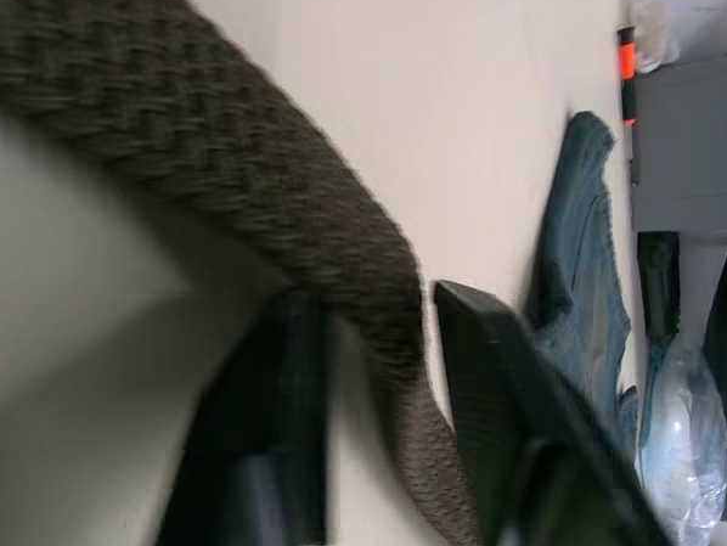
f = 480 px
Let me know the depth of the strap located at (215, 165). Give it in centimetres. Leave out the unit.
6.5

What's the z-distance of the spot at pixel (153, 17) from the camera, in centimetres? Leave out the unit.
6.0

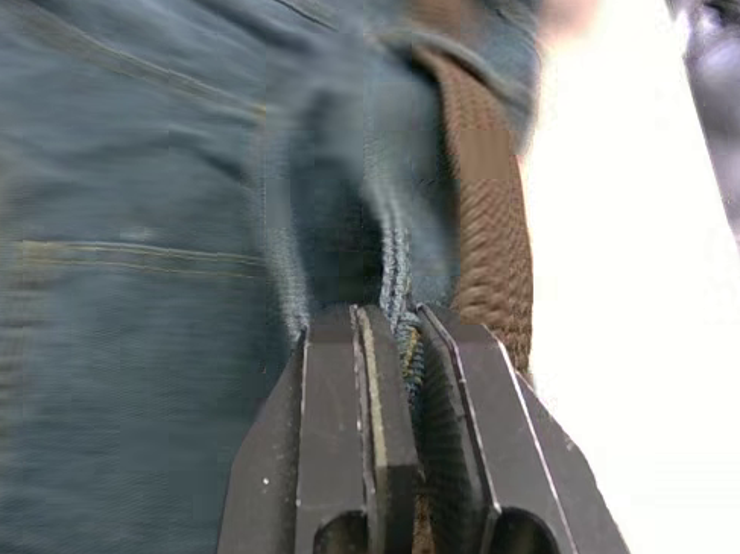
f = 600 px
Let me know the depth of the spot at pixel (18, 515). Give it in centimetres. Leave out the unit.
17.5

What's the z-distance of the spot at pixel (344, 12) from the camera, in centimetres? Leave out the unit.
29.0

